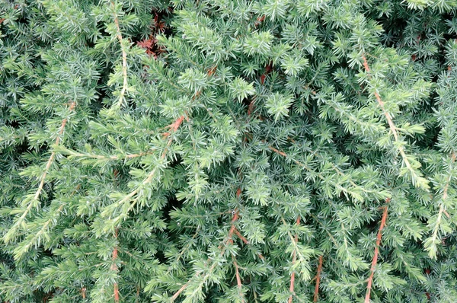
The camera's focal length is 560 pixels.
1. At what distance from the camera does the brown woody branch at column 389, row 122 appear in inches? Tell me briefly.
Close to 21.0 in.
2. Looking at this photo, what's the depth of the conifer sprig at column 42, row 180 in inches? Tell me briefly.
Approximately 22.6 in.
